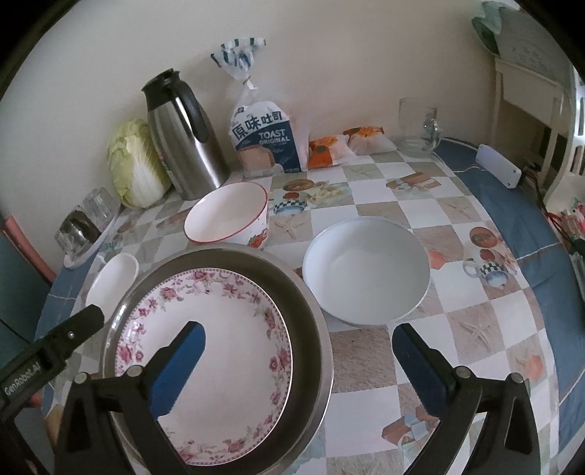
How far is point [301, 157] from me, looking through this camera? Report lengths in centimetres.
I'd say 38.3 cm.

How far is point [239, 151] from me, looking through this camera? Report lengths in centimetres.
I'd say 37.4 cm.

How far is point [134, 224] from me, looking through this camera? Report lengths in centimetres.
I'd say 42.8 cm.

